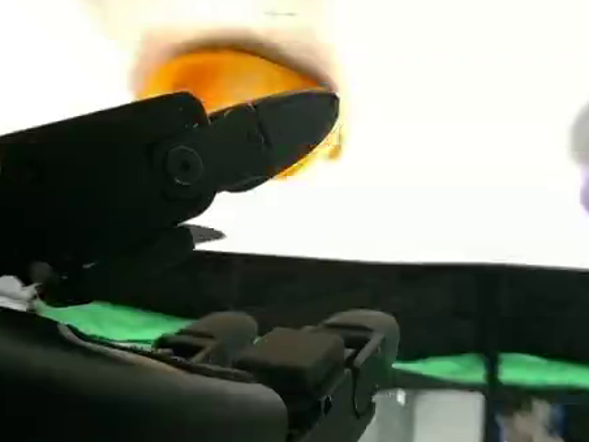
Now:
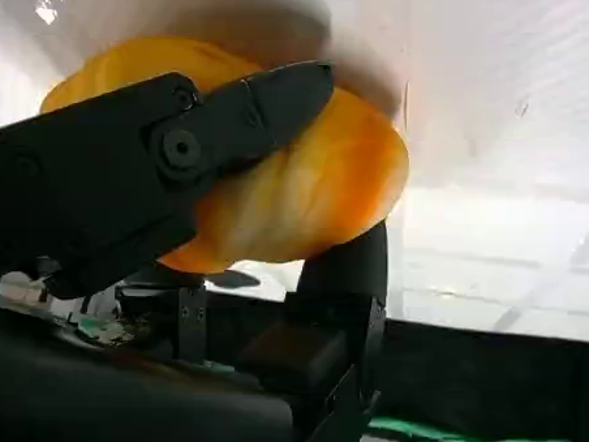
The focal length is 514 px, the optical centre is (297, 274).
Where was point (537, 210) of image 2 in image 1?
[436, 168]
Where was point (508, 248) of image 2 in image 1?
[421, 194]
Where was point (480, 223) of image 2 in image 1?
[401, 178]
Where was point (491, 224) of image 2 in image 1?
[408, 179]
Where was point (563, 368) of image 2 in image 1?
[476, 293]
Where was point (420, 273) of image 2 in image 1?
[361, 217]
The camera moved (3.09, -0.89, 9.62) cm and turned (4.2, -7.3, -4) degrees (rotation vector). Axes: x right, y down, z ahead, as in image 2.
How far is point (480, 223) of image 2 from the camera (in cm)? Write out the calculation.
Match in image 1: (401, 178)
Lens distortion: small
With the camera's turn undone = (401, 178) rotated by (-4.2, 7.3, 4) degrees = (475, 224)
Parallax in x = 475 - 480 = -5 px, too small to triangulate
Depth by eye ≈ 21.3 cm
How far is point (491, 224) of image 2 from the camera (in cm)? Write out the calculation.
Match in image 1: (408, 179)
Lens distortion: small
With the camera's turn undone = (408, 179) rotated by (-4.2, 7.3, 4) degrees = (483, 225)
Parallax in x = 483 - 491 = -8 px, too small to triangulate
Depth by eye ≈ 21.2 cm
